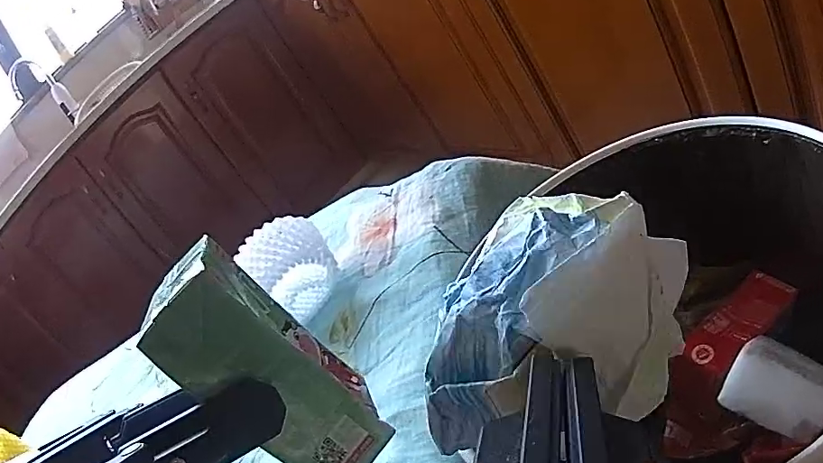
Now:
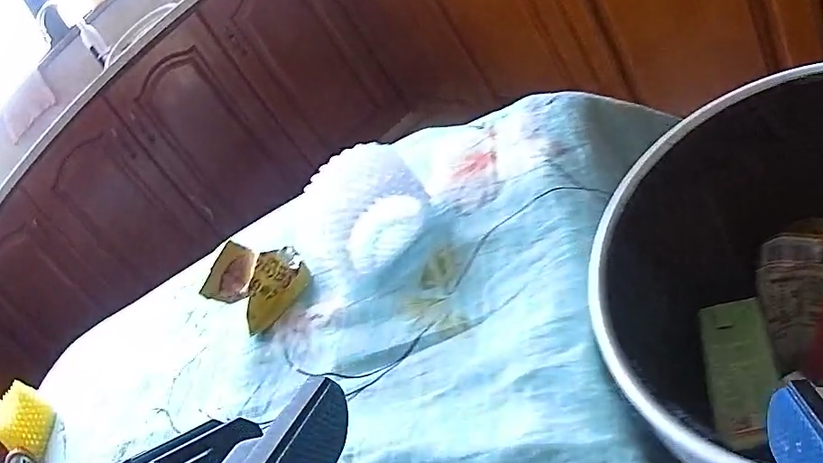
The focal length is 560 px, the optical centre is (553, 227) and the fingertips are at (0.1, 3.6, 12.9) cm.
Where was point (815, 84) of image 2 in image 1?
[658, 145]
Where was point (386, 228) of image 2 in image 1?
[299, 292]
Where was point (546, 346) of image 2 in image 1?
[409, 391]
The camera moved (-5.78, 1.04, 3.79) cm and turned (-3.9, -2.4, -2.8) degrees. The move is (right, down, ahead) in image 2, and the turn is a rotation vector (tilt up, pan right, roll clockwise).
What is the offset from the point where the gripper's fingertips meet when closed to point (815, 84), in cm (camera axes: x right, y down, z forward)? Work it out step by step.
Same point in image 1: (658, 145)
Lens distortion: too large to triangulate
Depth: about 24.2 cm
Right of the camera: about 12.6 cm
Down from the camera: about -6.9 cm
Offset = (right, down, depth) - fingertips = (12.6, -6.9, 24.2) - (0.1, 3.6, 12.9) = (12.5, -10.5, 11.3) cm
Would the fingertips close on that exact spot? no
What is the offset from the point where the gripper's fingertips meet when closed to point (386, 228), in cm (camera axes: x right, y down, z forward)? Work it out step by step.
Same point in image 1: (299, 292)
Lens distortion: too large to triangulate
Depth: about 28.7 cm
Right of the camera: about -8.9 cm
Down from the camera: about 0.1 cm
Offset = (right, down, depth) - fingertips = (-8.9, 0.1, 28.7) - (0.1, 3.6, 12.9) = (-9.0, -3.5, 15.8) cm
Would the fingertips close on that exact spot? no
